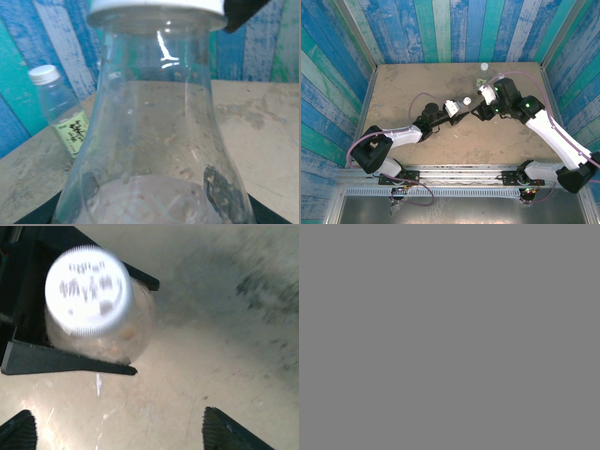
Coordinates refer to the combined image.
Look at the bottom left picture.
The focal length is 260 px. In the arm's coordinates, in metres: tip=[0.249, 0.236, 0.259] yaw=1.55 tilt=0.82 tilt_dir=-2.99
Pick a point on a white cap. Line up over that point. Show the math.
White cap: pixel (89, 290)
Spot straight below the gripper: (156, 421)
Error right in the image ≈ -0.004 m
Error up in the image ≈ 0.040 m
Image right, in the arm's axes = (cos(yaw), sin(yaw)) = (cos(1.55), sin(1.55)) = (0.021, 1.000)
Image up, in the arm's axes = (-sin(yaw), cos(yaw)) = (-1.000, 0.021)
Move = error right × image right + error up × image up = -0.004 × (0.021, 1.000) + 0.040 × (-1.000, 0.021) = (-0.040, -0.003) m
Target = tip + move = (0.249, 0.236) + (-0.040, -0.003) = (0.209, 0.233) m
Length of the move = √((-0.040)² + (-0.003)²) = 0.040 m
Lined up before the move (within 0.02 m)? 0.040 ≥ 0.02, so no
